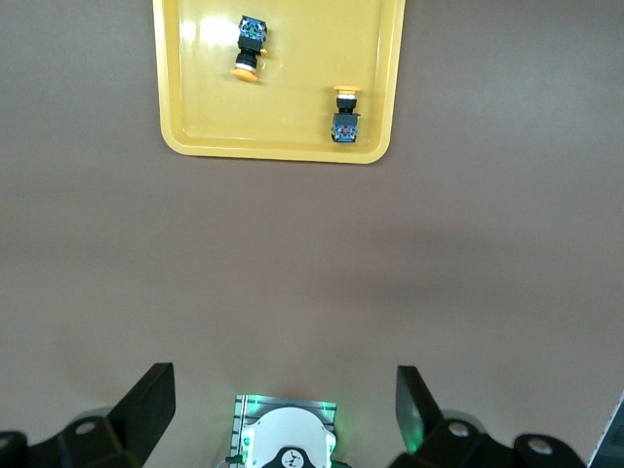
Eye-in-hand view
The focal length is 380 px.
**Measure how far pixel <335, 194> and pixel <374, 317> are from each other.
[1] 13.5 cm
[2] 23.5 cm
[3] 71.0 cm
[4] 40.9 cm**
2

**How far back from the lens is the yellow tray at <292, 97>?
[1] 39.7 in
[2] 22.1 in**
2

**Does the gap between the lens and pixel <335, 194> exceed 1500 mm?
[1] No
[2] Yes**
1

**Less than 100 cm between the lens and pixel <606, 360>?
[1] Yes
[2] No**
1

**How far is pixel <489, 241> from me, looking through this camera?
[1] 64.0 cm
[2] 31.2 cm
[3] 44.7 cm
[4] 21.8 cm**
1

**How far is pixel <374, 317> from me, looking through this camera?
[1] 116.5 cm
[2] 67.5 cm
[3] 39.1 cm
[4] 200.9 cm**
2

